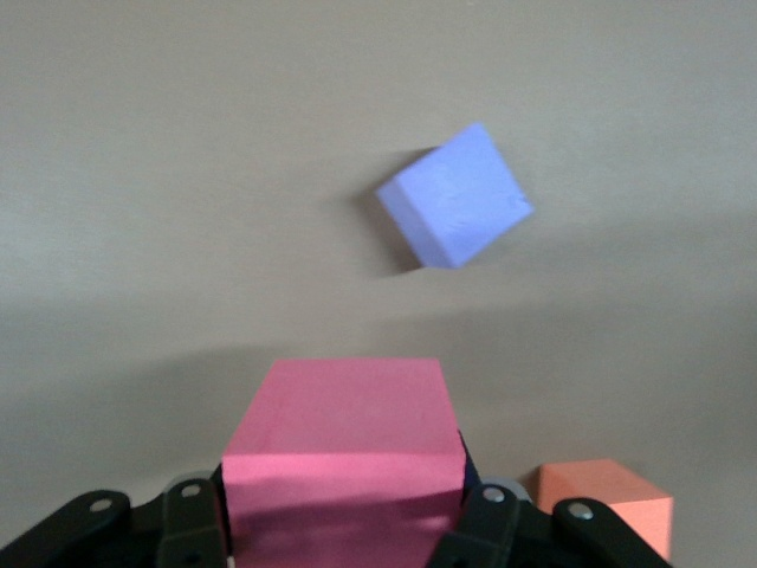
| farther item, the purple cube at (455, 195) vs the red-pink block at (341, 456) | purple cube |
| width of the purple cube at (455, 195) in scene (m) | 0.080 |
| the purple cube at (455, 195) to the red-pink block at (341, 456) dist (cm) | 18.2 |
